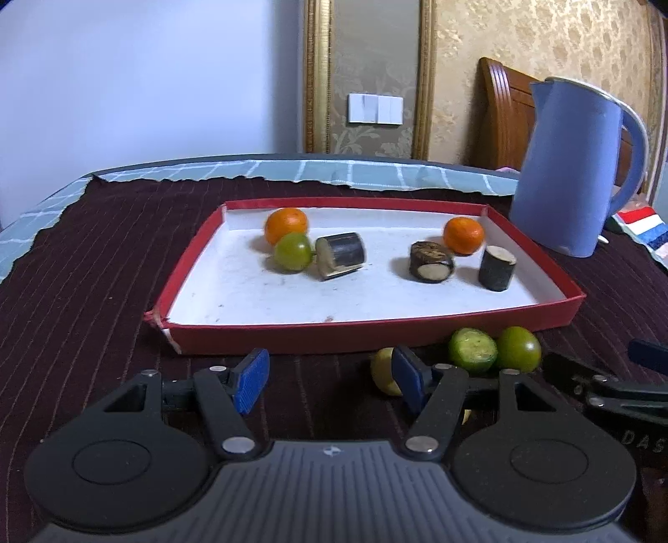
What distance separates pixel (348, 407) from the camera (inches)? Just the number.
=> 6.6
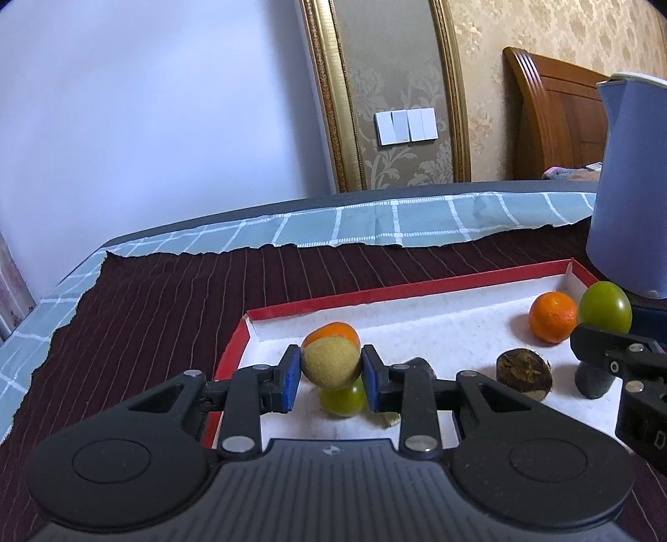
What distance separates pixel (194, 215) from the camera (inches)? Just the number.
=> 33.9
